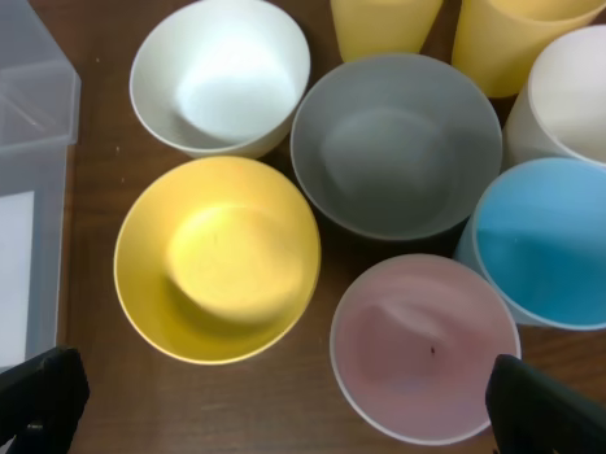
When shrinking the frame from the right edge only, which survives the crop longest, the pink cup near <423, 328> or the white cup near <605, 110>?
the pink cup
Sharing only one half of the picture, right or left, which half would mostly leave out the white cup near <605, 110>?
left
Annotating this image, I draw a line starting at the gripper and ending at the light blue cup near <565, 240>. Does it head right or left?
right
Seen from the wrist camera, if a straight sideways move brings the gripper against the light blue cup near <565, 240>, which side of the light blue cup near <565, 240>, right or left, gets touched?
left
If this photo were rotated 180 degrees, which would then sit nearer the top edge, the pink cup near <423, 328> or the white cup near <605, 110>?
the pink cup
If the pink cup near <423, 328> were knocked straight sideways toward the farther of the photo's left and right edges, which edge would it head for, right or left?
left
